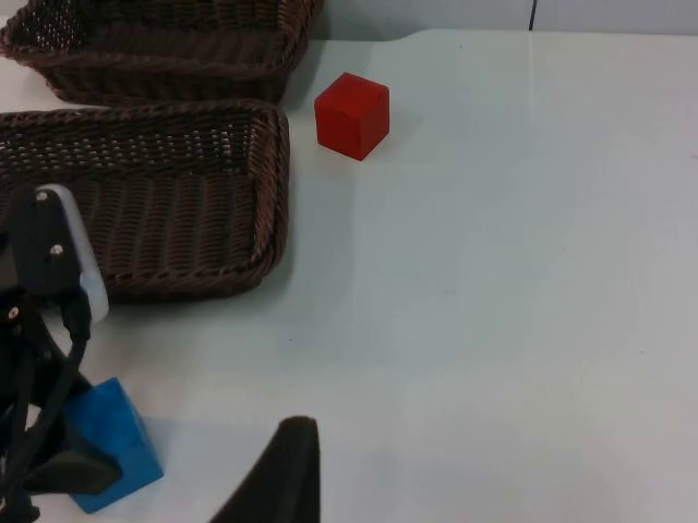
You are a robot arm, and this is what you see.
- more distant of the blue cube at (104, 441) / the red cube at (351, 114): red cube
